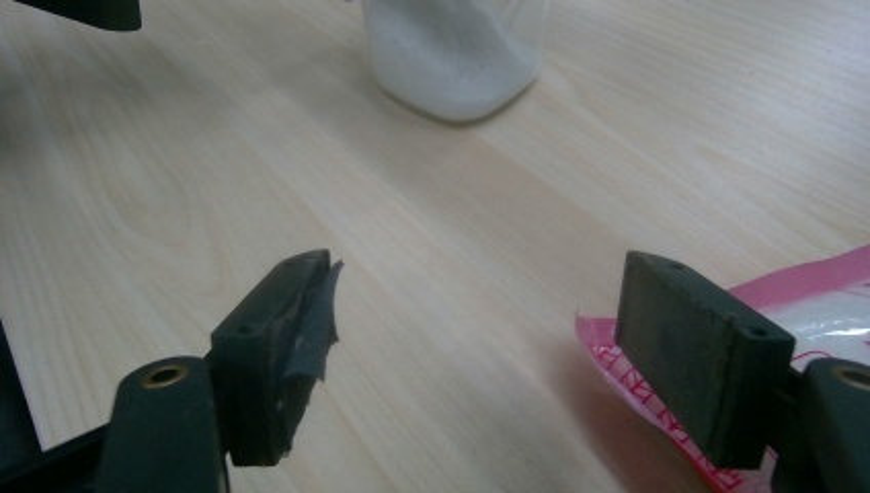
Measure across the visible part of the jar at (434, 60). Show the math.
Physical span ≈ 8.1 cm
Edge pixels: (370, 60), (538, 60)
Apparent span = 538 - 370 = 168 px
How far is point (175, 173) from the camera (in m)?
0.198
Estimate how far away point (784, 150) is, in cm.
19.4
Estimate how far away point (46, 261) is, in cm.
17.3
